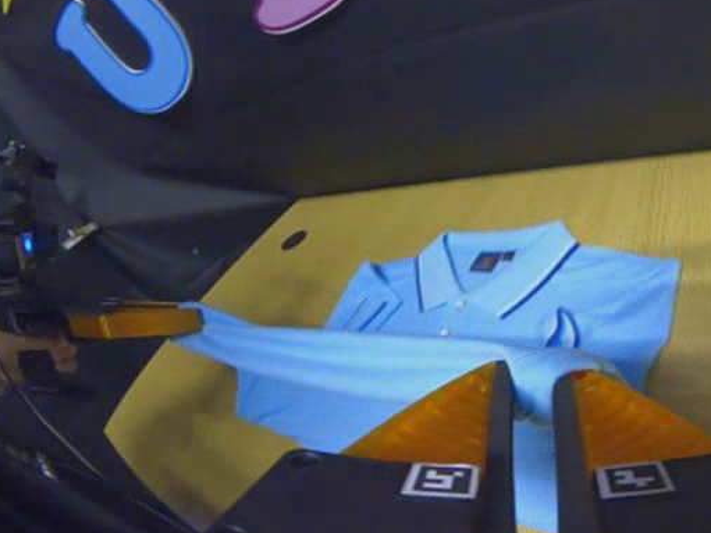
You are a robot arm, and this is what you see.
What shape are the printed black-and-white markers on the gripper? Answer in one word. Square
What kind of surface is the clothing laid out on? A light wooden tabletop
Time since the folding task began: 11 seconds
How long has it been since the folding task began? It has been 11 seconds since the folding task began.
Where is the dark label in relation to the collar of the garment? The dark label is inside the collar, at the back of the neck.
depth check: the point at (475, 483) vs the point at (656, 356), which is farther the point at (656, 356)
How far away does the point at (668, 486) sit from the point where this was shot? 0.05 metres
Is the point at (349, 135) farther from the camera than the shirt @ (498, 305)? yes
